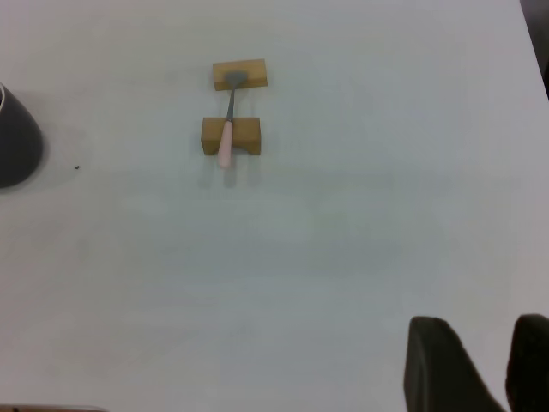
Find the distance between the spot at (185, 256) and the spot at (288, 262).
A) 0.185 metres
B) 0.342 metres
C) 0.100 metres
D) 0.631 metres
C
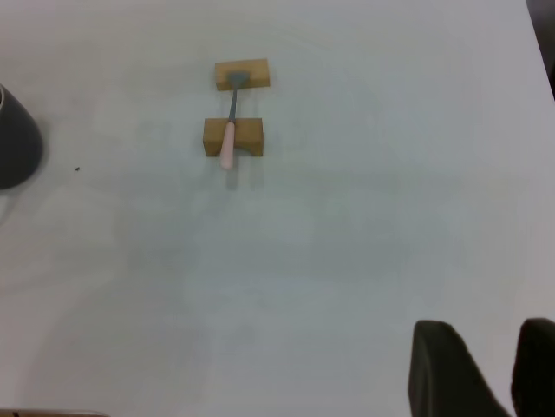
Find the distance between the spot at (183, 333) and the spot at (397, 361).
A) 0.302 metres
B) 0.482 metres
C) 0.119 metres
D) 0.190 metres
D
